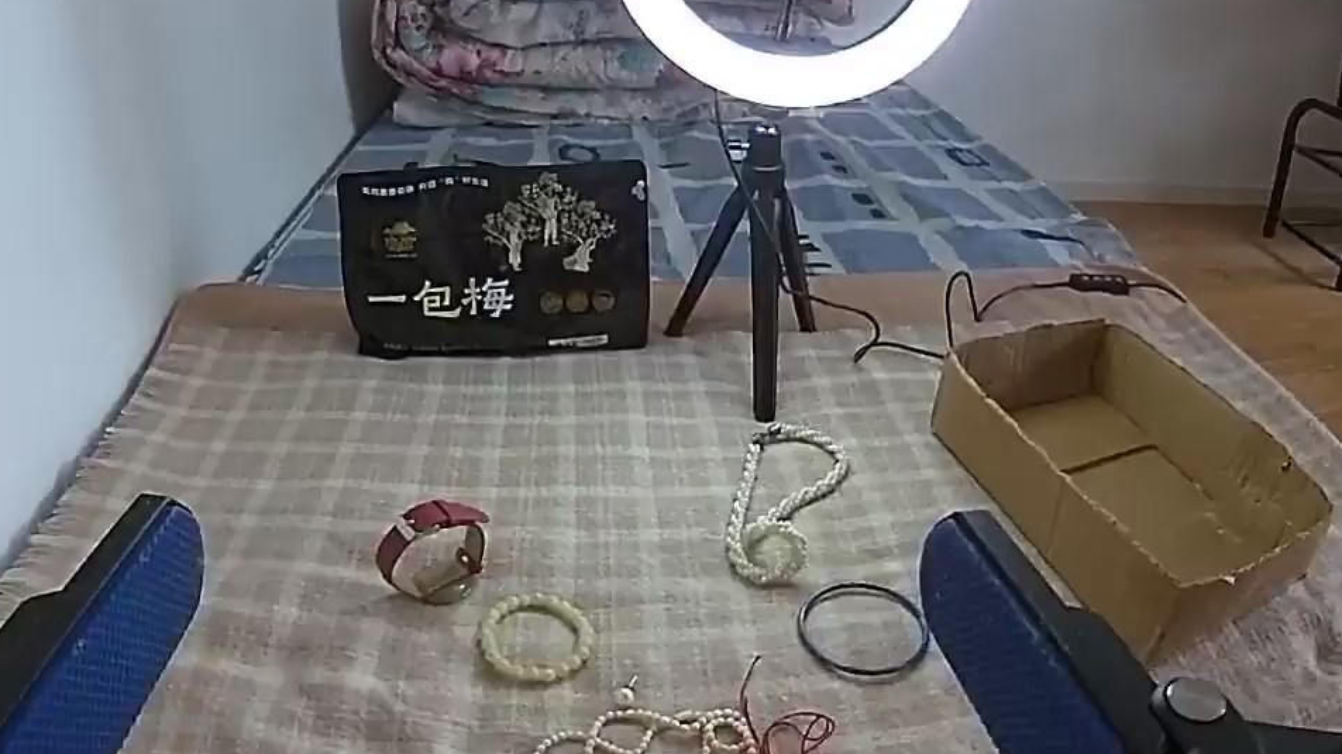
When the cardboard box @ (x=1165, y=508) and the tripod @ (x=764, y=203) are compared by distance to the camera, the closer is the cardboard box.
When the black snack bag and the red-strapped watch are compared by distance to the camera, the closer is the red-strapped watch.
The width of the black snack bag is 5.7in.
Measured along its longest side, the black snack bag is about 9.2in.
